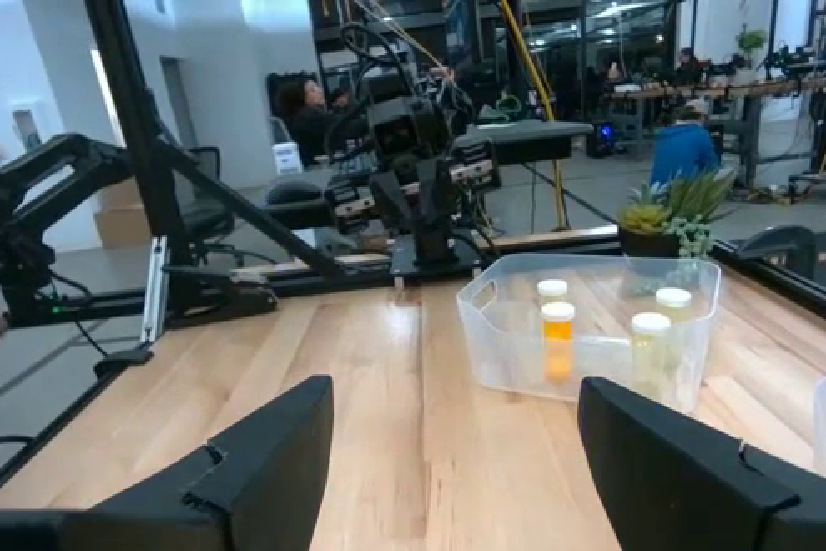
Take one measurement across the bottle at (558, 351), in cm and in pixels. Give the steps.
Physical size: about 6.4 cm
Edges: (558, 303), (558, 379)
Apparent size = 379 - 303 = 76 px
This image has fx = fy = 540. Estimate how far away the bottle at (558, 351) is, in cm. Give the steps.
Distance from the camera = focal length * physical size / apparent size = 540 * 6.4 / 76 = 45.5 cm
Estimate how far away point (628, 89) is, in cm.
458.2
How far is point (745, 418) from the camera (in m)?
0.384
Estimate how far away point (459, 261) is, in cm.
74.0
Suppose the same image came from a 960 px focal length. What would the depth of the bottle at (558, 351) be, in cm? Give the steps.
Distance from the camera = focal length * physical size / apparent size = 960 * 6.4 / 76 = 80.8 cm
